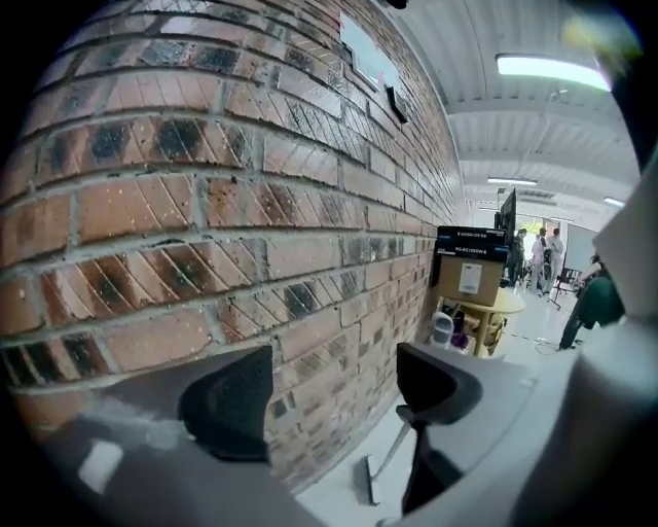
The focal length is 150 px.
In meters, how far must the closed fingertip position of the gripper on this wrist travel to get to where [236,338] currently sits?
0.121

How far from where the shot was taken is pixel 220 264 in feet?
0.420

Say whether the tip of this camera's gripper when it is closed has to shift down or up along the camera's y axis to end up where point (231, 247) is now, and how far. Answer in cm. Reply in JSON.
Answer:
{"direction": "up", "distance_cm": 7.2}

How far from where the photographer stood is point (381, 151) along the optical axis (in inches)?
11.04

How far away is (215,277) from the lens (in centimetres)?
12.6

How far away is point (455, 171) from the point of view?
146.6cm

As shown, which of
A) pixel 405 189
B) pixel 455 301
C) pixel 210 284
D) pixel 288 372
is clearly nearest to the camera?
pixel 210 284

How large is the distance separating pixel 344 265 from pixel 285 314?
0.121m

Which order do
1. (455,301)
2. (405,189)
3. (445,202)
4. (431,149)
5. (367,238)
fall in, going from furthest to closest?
(445,202)
(455,301)
(431,149)
(405,189)
(367,238)

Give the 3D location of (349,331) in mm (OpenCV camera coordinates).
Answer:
(31, 128, 292)

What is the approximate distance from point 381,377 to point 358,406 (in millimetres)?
143

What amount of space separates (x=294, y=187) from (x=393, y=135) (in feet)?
1.107

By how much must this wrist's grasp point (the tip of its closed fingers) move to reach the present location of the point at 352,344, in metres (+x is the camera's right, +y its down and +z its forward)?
(0.032, 0.110, 0.198)

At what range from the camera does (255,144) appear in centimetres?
12.6

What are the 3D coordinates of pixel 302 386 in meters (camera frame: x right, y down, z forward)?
(-0.052, 0.203, 0.224)

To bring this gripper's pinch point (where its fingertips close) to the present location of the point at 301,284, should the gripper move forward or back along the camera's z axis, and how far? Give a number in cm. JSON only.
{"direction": "forward", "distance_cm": 8.8}

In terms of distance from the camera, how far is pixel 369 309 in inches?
13.18

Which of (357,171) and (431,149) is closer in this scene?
(357,171)

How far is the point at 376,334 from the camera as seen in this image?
1.264 feet

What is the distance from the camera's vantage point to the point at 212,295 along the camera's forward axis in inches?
4.94

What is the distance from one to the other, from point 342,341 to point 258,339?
6.66 inches

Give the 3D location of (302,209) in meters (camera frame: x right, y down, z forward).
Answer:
(-0.037, -0.071, 0.182)

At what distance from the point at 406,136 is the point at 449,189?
1041 millimetres

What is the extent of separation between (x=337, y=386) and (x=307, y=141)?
0.453 m

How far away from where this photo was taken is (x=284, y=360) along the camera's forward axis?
19.3 cm

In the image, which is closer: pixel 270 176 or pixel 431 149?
pixel 270 176

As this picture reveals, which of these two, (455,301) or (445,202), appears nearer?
(455,301)
